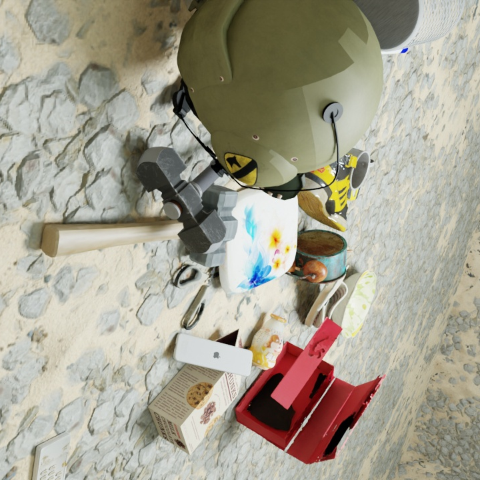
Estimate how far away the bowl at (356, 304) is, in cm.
160.5
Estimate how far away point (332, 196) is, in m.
1.149
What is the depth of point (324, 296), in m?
1.338
